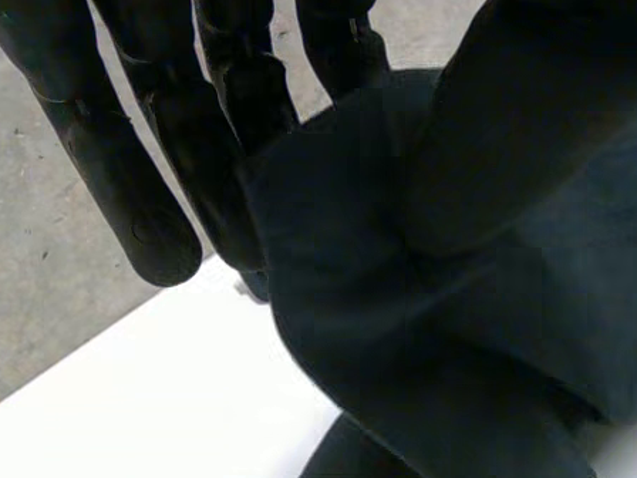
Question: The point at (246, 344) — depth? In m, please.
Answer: 0.385 meters

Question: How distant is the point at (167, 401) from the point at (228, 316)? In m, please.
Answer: 0.096 meters

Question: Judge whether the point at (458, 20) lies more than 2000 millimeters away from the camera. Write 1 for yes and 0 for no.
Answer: 0

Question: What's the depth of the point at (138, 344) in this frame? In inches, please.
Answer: 19.6 inches

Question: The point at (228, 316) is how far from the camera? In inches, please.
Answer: 17.6 inches

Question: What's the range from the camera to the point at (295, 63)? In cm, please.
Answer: 65.5 centimeters

